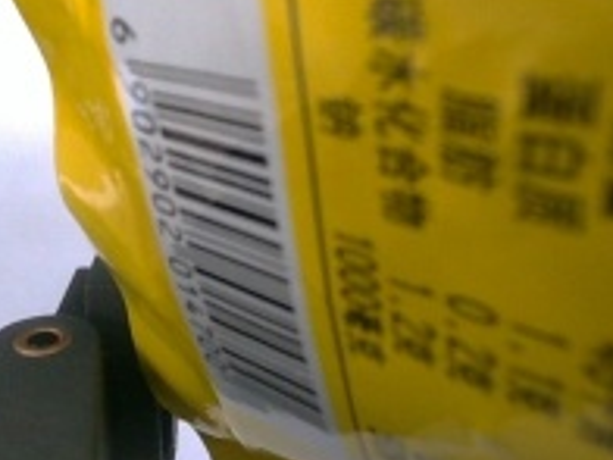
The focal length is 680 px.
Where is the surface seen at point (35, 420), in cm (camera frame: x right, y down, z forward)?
(-2.7, 1.9, 6.5)

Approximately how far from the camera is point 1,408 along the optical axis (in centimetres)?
6.6

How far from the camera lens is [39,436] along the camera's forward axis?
0.064 metres

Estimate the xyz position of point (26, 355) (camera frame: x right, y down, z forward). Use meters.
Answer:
(-0.032, 0.014, 0.075)

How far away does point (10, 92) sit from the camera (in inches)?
10.13

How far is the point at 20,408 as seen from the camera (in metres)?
0.067

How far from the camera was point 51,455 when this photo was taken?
6.1 centimetres

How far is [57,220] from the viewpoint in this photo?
216 millimetres

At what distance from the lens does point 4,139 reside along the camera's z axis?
0.241 metres

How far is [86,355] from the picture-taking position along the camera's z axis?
0.076 m

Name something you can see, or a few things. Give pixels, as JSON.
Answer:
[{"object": "yellow pouch", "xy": [517, 179]}]
